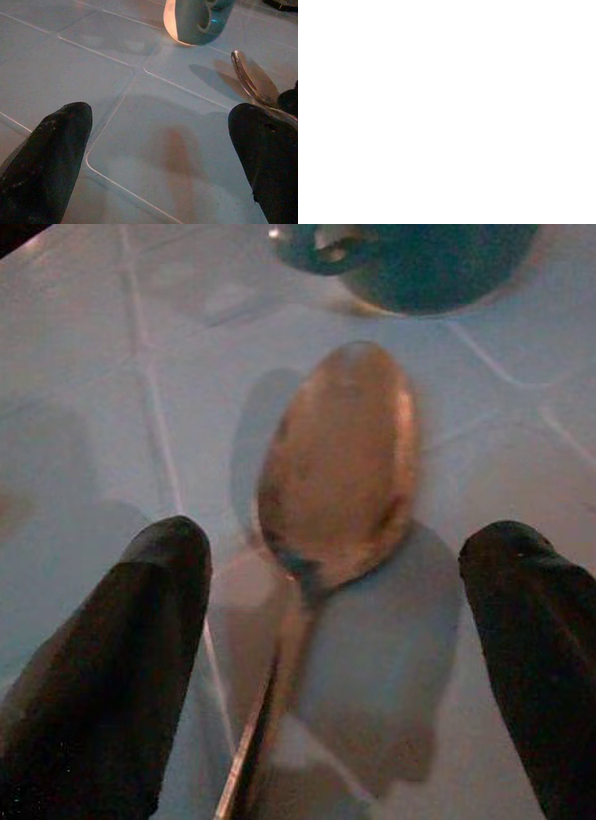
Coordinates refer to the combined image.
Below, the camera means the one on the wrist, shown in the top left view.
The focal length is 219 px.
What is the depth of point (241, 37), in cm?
29.2
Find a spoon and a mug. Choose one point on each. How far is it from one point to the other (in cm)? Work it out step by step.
Spoon: at (249, 79), depth ≈ 18.9 cm
Mug: at (202, 6), depth ≈ 20.6 cm
Gap in the image plane ≈ 8.0 cm
Depth gap = 20.6 − 18.9 = 1.7 cm
Total distance = √(gap in the image plane² + depth gap²) = √(8.0² + 1.7²) = 8.2 cm
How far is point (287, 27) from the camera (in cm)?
37.2
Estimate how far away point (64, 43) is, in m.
0.207
